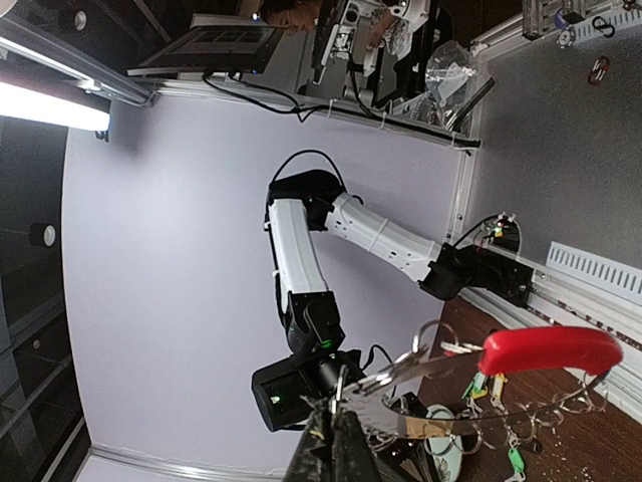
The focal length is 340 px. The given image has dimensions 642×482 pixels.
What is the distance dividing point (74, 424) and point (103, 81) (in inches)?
120.55

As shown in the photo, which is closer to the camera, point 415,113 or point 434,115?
point 434,115

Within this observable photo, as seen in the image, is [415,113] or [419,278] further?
[415,113]

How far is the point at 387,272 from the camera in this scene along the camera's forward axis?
0.75 metres

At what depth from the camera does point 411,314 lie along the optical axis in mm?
780

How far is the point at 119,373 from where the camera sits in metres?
0.72

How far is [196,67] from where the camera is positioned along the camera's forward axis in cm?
43.4

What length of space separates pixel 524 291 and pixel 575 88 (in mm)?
340

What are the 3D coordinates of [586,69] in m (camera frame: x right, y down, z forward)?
(0.390, -0.276, 0.363)

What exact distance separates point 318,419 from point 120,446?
3.572ft

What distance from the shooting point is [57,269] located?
2.54 metres

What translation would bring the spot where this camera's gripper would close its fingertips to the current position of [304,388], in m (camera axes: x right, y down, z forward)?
(-0.029, 0.093, 0.244)

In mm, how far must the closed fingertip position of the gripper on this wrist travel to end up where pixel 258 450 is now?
937

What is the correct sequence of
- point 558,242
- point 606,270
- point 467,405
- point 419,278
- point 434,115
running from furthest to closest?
point 434,115 > point 467,405 > point 419,278 > point 558,242 > point 606,270

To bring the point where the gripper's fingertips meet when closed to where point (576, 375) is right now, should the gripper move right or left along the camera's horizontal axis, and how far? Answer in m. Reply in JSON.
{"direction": "right", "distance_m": 0.334}

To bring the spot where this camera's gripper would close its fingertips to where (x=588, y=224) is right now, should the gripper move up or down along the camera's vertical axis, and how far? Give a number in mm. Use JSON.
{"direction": "up", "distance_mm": 89}

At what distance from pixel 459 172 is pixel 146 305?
0.79 meters

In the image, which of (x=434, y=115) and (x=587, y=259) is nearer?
(x=587, y=259)

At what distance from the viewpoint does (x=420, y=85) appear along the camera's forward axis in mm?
1003

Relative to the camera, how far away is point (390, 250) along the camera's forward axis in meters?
0.54

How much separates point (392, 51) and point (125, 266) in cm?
140.7

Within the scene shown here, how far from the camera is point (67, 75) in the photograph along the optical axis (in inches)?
13.19

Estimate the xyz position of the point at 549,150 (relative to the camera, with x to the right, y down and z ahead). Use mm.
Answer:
(357, -164, 458)

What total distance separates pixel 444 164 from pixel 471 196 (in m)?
0.10

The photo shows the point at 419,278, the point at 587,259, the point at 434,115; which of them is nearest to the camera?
the point at 587,259

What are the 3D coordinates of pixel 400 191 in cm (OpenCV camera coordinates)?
(15.5, -13.2, 73.4)

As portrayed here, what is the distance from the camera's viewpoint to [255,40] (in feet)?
1.86
